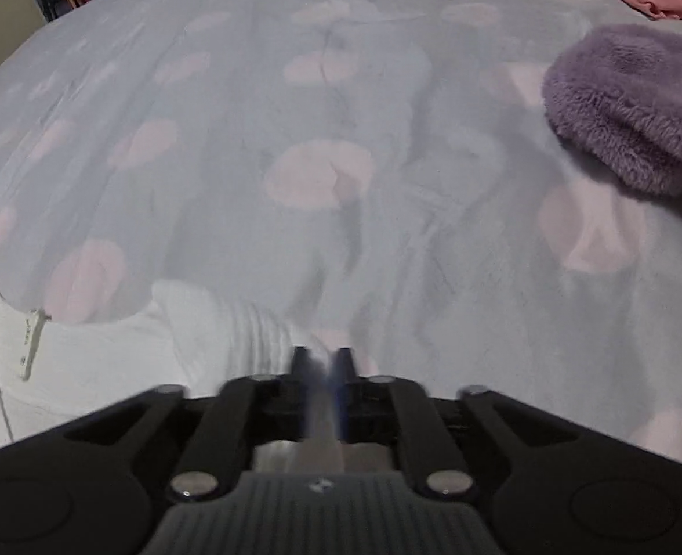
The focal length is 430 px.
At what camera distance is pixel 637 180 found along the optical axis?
0.529 feet

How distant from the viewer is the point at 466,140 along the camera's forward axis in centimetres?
22.5

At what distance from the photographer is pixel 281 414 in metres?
0.089

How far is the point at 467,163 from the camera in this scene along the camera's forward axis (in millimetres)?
214

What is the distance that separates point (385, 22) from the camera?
0.336m

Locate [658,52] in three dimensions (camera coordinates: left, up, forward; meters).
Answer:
(-0.160, 0.109, 0.151)

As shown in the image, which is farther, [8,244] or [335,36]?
[335,36]

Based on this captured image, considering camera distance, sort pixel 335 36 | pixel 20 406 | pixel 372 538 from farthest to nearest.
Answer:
1. pixel 335 36
2. pixel 20 406
3. pixel 372 538

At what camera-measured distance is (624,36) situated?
0.166 meters

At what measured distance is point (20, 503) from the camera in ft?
0.145

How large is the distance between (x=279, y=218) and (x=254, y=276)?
0.036 metres

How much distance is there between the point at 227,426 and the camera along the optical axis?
74 mm

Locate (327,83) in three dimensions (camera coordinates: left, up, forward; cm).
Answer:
(0.9, 13.8, 28.8)

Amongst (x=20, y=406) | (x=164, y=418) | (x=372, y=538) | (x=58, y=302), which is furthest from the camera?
(x=58, y=302)

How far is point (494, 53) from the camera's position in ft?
0.907

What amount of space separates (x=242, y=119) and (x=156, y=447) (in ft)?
0.840

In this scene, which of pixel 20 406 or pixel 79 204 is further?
pixel 79 204

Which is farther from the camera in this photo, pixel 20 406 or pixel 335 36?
pixel 335 36

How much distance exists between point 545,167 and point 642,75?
7.2 centimetres

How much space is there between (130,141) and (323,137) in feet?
0.542

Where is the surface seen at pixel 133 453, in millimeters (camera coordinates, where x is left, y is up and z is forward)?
(33, -29, 61)

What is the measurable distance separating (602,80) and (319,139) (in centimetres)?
16.2

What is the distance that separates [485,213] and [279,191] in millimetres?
107
